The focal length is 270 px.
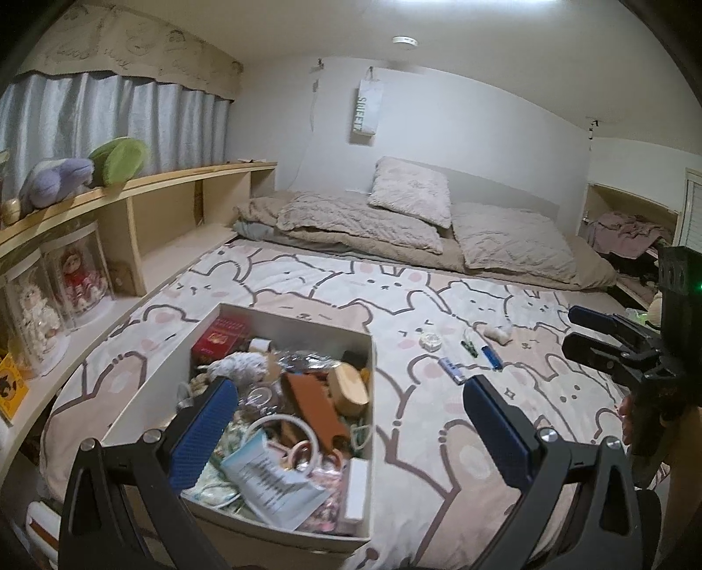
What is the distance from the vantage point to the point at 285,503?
0.19m

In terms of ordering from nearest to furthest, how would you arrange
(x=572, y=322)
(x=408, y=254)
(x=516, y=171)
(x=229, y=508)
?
(x=229, y=508)
(x=572, y=322)
(x=408, y=254)
(x=516, y=171)

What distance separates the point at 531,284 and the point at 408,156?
2.899ft

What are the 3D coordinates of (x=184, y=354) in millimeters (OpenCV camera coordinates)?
(-228, 74, 323)

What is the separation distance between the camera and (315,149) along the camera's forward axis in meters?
1.27

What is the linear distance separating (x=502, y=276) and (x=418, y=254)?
39.4 centimetres

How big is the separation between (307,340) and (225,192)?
96.6 centimetres

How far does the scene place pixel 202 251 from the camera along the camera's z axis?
0.82 meters

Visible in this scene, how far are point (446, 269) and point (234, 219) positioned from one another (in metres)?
0.95

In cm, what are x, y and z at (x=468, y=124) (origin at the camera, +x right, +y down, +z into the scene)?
(64.5, -94.9, 111.1)

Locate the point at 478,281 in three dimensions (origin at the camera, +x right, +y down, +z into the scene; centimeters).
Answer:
(49.8, -7.8, 95.2)

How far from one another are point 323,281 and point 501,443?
76.5 cm

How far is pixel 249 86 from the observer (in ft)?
3.53

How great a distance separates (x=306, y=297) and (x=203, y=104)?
1100 mm

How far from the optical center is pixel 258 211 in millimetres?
1032

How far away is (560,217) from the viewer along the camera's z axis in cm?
128.4

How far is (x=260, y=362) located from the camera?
0.34 metres

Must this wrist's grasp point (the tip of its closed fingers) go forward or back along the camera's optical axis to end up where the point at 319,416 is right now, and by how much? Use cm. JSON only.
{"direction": "forward", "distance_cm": 15.2}

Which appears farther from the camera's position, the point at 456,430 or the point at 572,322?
the point at 456,430

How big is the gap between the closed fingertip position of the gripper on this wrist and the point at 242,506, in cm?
20.1

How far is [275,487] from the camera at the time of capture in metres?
0.20

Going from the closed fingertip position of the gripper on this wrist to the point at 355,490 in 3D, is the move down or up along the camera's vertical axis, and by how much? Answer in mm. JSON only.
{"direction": "down", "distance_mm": 137}

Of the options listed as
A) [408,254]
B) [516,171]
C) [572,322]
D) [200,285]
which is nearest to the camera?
[572,322]

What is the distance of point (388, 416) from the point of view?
41.0cm

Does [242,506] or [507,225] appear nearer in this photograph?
[242,506]

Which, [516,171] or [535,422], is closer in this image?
[535,422]

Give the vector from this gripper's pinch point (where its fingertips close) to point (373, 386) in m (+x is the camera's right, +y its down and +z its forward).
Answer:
(0.031, 0.070, 0.194)
